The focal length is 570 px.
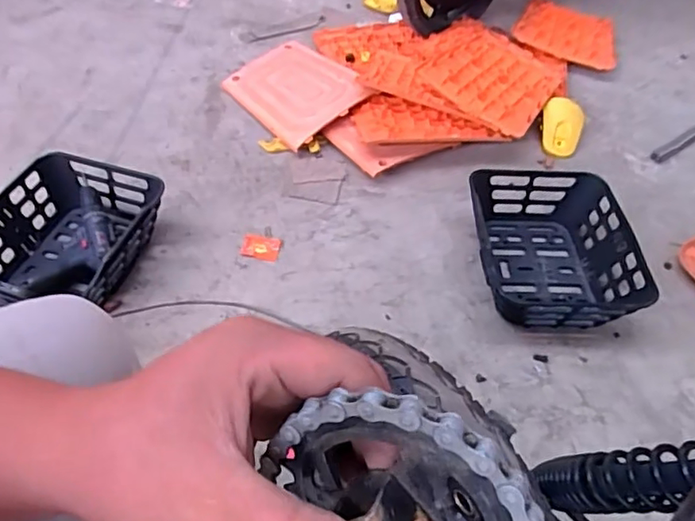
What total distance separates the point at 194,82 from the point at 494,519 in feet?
4.627

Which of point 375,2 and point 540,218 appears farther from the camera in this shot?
point 375,2

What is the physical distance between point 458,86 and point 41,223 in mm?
914

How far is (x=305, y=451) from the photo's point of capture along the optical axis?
19.9 cm

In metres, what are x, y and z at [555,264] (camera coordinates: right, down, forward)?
(0.388, 0.008, 1.083)

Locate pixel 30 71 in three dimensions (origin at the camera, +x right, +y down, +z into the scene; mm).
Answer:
(-787, -470, 1383)

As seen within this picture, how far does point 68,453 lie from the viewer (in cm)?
19.3

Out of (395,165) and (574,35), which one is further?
(574,35)

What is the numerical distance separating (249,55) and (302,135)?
471 mm

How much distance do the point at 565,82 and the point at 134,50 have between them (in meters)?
1.107

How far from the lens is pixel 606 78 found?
4.958 feet

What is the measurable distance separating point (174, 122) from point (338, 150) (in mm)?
386

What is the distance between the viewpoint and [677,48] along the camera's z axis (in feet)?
5.340

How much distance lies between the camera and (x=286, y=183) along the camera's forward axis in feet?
3.829

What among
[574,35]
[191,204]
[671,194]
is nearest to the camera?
[191,204]

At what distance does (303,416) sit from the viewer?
18.9 centimetres

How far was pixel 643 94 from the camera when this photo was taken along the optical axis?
149.0cm

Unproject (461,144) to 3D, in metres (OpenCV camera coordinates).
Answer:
(0.252, -0.256, 1.273)

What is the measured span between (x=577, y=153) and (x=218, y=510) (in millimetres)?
1307

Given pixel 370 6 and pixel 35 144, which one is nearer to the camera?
pixel 35 144

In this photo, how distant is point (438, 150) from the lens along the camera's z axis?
1245 millimetres

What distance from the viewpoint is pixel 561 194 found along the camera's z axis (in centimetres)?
112.7

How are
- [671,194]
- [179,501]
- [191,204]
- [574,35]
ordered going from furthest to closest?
[574,35], [671,194], [191,204], [179,501]
